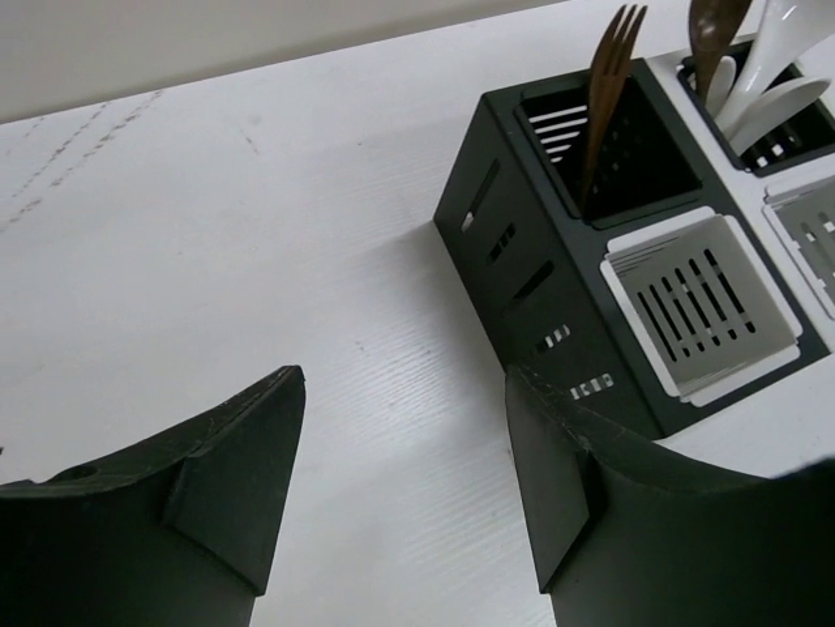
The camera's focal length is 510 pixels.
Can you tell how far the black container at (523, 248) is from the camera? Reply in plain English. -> The black container at (523, 248) sits about 10.8 inches away.
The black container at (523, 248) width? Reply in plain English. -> Roughly 6.4 inches.
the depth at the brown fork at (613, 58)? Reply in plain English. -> I'd say 10.5 inches.
